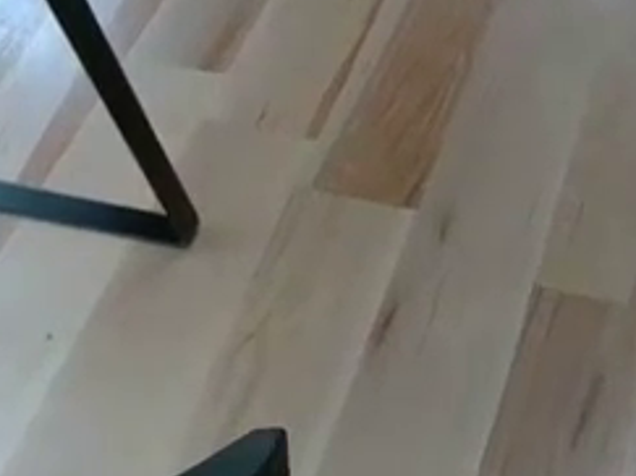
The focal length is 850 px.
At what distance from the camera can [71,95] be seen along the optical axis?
0.34m

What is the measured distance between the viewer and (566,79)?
29.8 cm

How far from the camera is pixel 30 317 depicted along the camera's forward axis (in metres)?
0.28

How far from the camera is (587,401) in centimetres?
22.7

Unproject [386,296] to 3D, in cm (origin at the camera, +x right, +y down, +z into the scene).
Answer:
(2.1, 1.8, 26.0)

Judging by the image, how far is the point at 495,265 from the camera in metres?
0.26

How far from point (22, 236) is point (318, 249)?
4.03 inches

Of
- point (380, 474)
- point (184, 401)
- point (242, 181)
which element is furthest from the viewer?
point (242, 181)

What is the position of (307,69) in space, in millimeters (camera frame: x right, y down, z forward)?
(-3, -61, 323)

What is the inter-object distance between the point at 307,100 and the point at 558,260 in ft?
0.37

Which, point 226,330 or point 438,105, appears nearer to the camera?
point 226,330

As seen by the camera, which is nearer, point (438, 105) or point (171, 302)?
point (171, 302)

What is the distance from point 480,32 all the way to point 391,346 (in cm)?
13.4

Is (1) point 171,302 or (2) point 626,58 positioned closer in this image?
(1) point 171,302

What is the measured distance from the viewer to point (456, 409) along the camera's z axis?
0.23 m

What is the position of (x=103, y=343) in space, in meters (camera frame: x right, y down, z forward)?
(-0.065, 0.033, 0.269)

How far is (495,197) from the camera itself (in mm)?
274

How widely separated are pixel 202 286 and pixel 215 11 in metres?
0.13

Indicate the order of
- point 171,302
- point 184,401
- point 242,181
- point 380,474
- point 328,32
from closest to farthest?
point 380,474 < point 184,401 < point 171,302 < point 242,181 < point 328,32

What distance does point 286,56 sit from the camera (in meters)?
0.33

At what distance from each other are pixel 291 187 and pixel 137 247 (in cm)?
5.4

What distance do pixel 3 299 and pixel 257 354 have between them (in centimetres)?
8.9

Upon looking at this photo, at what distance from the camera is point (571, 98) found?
0.29m
